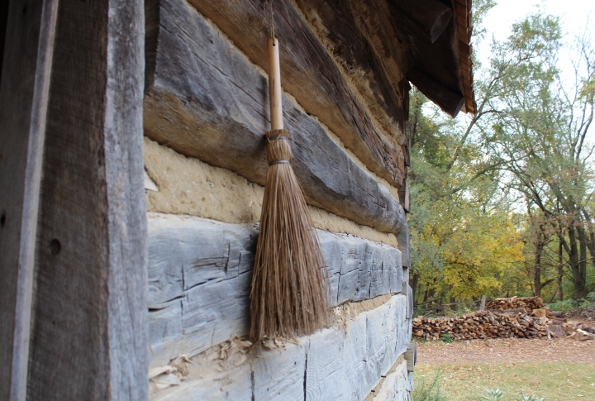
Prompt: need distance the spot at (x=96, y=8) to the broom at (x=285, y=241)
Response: About 0.78 m, straight-line.

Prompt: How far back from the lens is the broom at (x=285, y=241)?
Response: 1.58 m or so.

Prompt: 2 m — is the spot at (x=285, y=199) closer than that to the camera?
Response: yes

